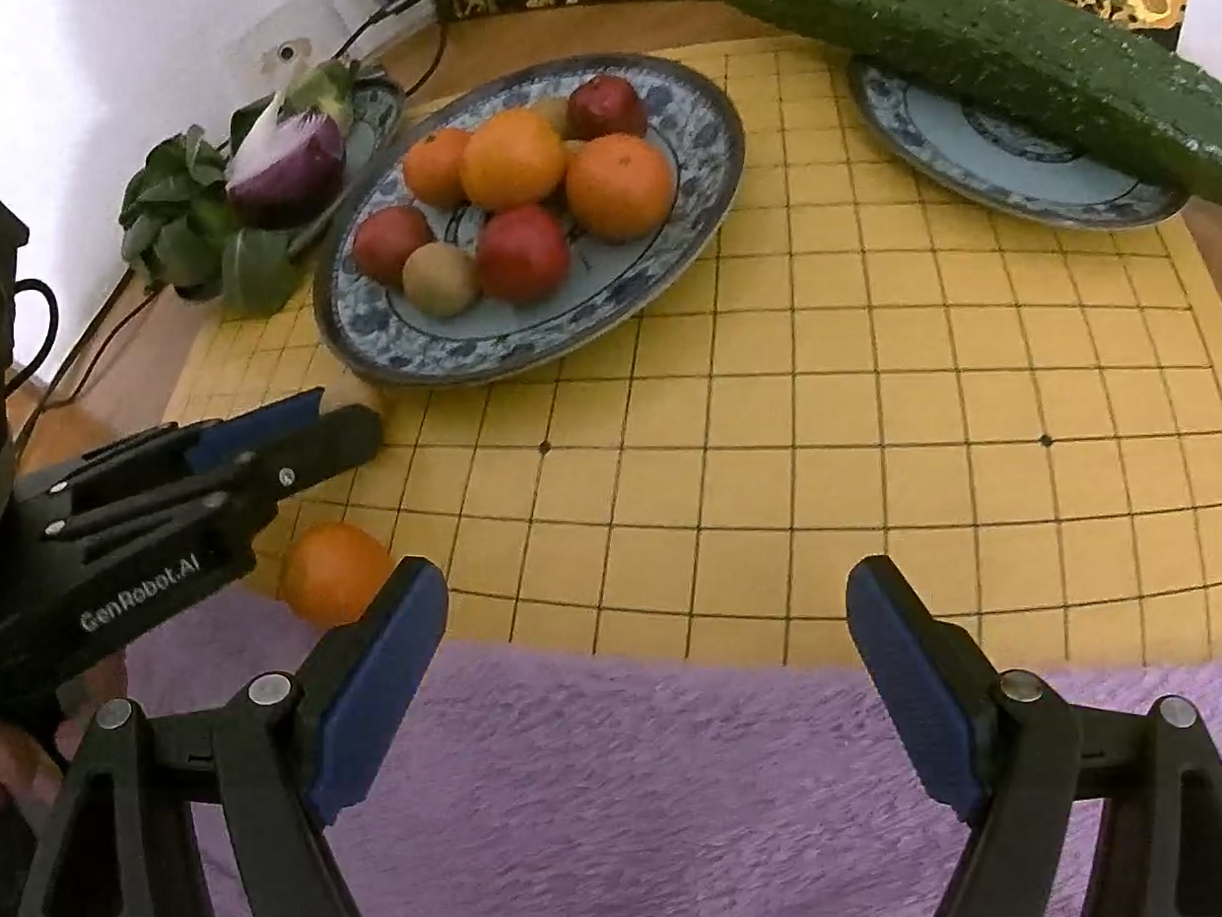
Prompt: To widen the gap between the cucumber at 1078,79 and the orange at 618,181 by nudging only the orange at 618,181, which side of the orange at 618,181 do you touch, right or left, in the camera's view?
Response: right

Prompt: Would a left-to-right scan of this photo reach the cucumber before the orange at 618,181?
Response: no

